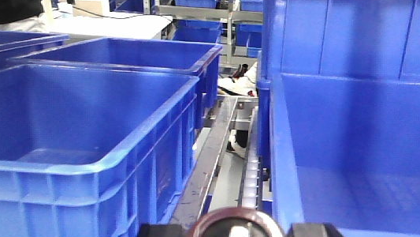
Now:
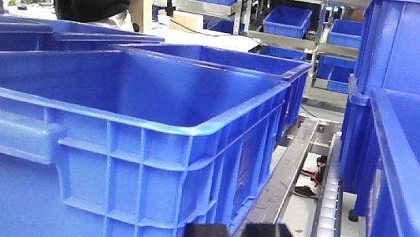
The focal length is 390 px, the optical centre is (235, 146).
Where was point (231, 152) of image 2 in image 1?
[144, 166]
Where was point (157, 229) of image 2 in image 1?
out of view
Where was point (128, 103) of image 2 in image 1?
[40, 119]
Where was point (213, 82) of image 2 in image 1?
[123, 85]
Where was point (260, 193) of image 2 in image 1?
[185, 188]
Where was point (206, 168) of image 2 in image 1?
[119, 193]
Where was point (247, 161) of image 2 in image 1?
[164, 165]
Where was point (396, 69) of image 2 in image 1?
[291, 52]
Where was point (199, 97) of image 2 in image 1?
[112, 101]
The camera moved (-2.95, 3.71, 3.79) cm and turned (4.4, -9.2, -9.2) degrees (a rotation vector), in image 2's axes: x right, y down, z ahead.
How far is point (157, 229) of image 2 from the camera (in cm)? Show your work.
In image 1: out of view, so can't triangulate
Depth by eye ≈ 30.0 cm
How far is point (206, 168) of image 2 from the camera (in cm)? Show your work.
In image 1: (119, 193)
Lens distortion: small
With the camera's turn undone = (119, 193) rotated by (-4.4, 9.2, 9.2) degrees = (175, 208)
Parallax in y = 208 − 168 = 40 px
Pixels from centre = 208 − 146 = 62 px
Depth = (focal length × move down − pixels from centre × move ahead) ÷ parallax = (390 × 3.71 − 62 × 3.79) ÷ 40 = (1446.9 − 234.98) ÷ 40 = 1211.92 ÷ 40 = 30.3 cm
